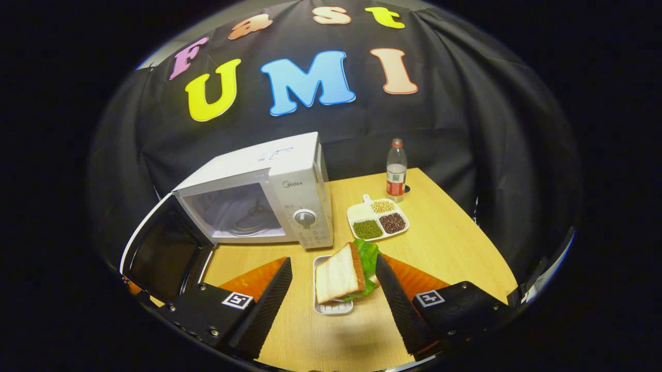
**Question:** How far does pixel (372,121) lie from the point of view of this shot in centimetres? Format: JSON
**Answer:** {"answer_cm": 58.4}

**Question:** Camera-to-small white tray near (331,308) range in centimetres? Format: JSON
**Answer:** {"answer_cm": 23.1}

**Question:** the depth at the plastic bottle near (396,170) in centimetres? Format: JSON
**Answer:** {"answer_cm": 43.4}

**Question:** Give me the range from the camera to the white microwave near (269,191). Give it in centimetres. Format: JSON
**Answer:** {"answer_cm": 31.5}

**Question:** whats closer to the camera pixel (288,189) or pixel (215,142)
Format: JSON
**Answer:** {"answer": "pixel (288,189)"}

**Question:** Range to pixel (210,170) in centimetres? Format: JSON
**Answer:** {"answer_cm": 35.6}

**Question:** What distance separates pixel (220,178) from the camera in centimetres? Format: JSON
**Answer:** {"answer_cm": 28.1}

